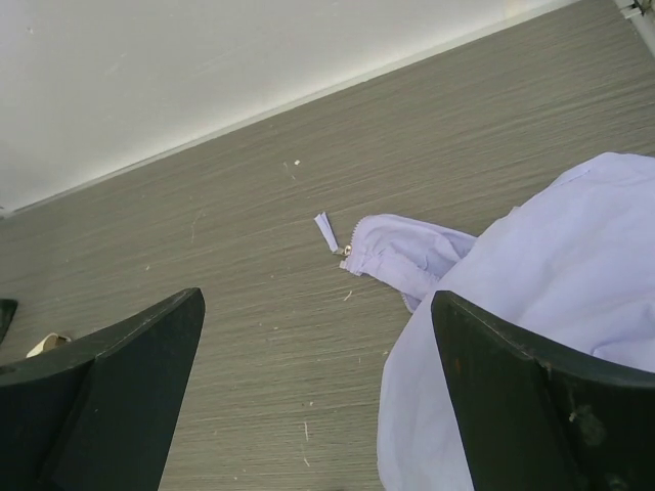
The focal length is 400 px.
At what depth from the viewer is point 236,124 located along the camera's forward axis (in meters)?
0.632

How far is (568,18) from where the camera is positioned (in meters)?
0.455

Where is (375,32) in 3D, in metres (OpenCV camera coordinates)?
(0.069, -0.282, 0.516)

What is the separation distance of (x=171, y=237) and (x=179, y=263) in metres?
0.053

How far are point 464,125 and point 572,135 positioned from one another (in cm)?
10.9

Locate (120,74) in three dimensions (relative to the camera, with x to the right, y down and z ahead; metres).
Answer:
(-0.284, -0.248, 0.560)

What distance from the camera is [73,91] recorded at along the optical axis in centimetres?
58.4

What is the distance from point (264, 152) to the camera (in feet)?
1.883

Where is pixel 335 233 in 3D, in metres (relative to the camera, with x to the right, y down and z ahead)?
(0.015, -0.019, 0.461)

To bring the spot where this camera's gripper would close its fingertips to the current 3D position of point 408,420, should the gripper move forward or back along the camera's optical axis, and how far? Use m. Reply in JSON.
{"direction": "forward", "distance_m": 0.135}

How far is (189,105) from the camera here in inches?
24.16

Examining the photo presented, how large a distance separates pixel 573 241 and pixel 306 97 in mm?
440

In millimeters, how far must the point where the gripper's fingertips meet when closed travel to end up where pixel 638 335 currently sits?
182

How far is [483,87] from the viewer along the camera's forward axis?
1.518 ft

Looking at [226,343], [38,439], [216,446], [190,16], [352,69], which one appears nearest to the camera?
[38,439]

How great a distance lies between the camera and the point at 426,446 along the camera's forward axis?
0.837 ft

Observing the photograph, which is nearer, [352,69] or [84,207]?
[352,69]

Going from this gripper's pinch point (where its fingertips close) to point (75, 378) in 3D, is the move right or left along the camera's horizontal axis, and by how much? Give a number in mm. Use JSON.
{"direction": "left", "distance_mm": 44}

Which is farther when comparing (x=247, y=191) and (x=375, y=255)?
(x=247, y=191)

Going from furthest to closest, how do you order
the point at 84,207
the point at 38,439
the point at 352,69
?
the point at 84,207 > the point at 352,69 > the point at 38,439

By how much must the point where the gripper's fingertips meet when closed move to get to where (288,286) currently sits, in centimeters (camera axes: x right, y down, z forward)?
(-3.6, 2.4, 30.8)

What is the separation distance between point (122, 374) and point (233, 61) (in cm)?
54.6

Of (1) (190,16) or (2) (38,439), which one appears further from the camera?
(1) (190,16)

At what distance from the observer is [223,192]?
1.879 ft

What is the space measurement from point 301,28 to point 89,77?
311mm

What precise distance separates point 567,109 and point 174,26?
46.9 centimetres

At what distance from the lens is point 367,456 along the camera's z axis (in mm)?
346
